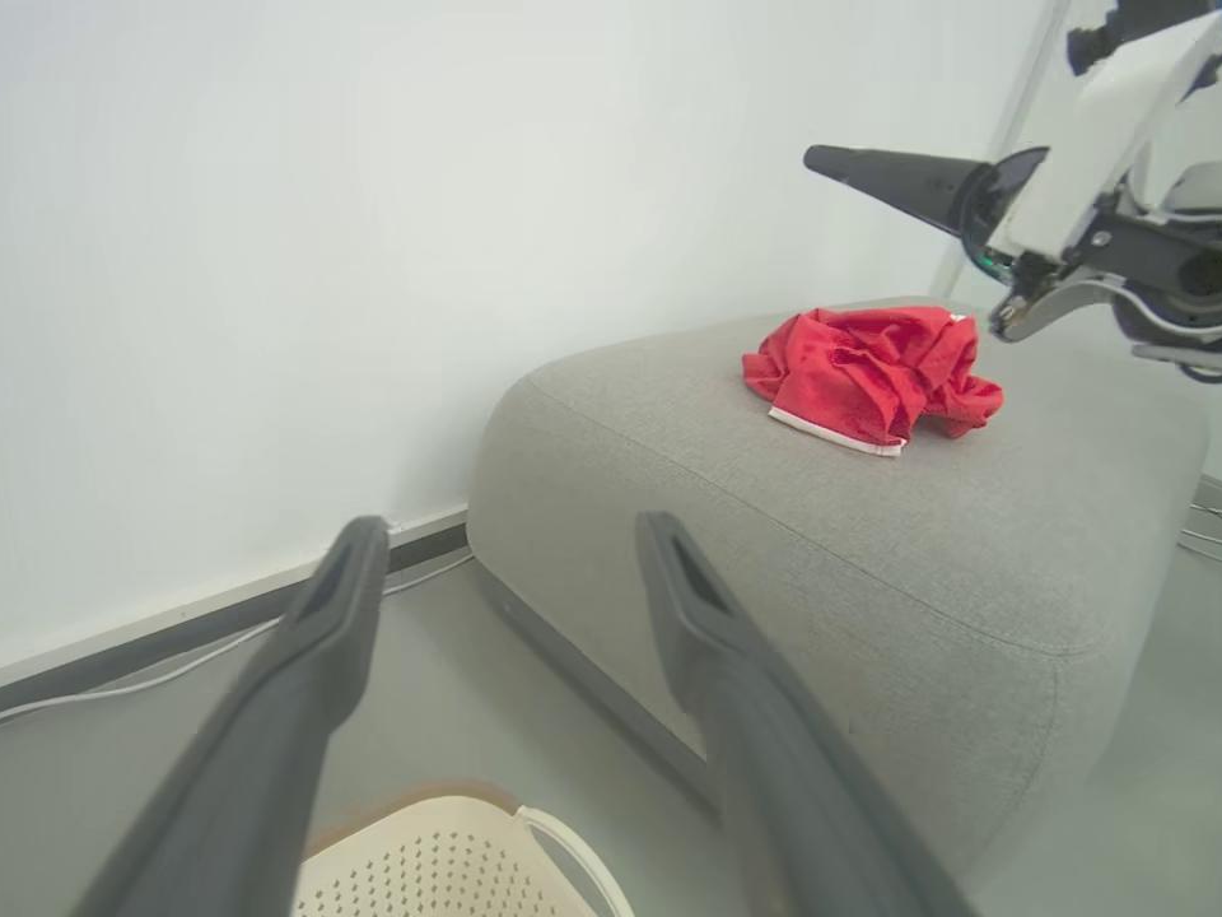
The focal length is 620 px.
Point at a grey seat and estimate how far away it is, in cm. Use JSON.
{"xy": [854, 547], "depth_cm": 42.7}
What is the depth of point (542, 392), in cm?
63.8
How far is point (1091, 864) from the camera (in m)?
0.580
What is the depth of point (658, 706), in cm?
54.4
